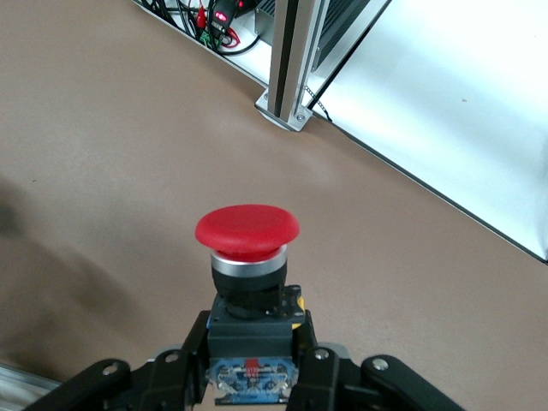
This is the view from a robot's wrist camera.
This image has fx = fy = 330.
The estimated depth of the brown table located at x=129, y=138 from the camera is 19 in.
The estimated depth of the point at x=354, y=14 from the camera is 22 in.
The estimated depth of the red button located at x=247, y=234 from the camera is 5 in.
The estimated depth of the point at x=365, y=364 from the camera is 4 in.
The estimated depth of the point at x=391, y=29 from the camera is 22 in.
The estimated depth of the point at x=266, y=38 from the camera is 21 in.
